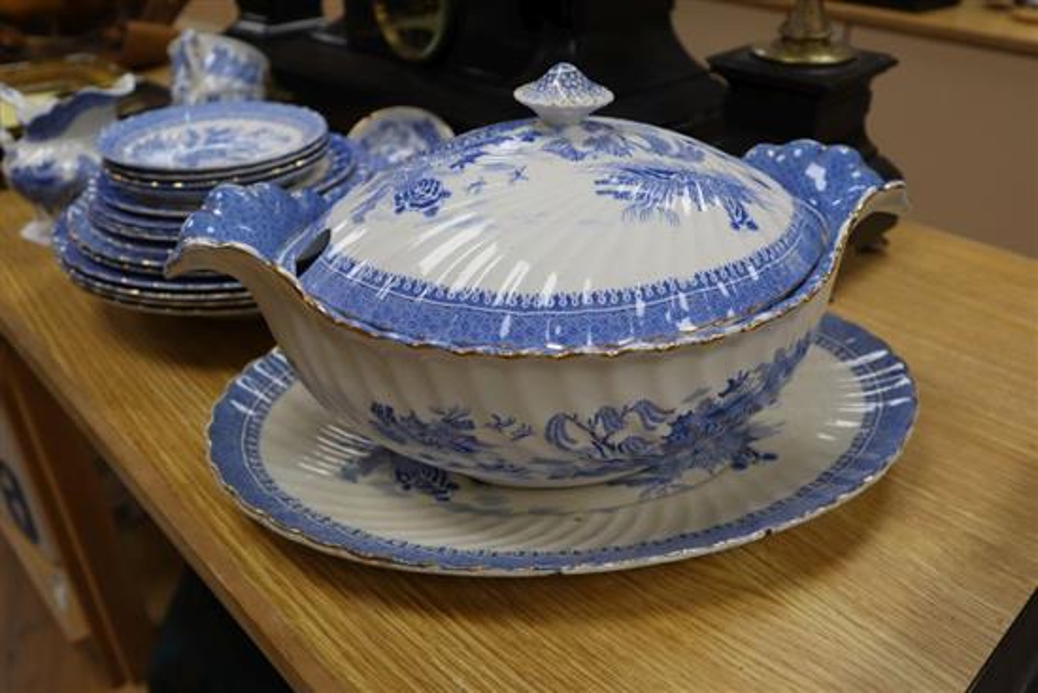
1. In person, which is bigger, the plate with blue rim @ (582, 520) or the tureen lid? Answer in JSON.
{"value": "plate with blue rim"}
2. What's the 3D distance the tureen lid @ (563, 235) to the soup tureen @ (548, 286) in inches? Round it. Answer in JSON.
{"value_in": 1}
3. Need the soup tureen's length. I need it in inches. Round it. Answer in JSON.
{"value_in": 14}
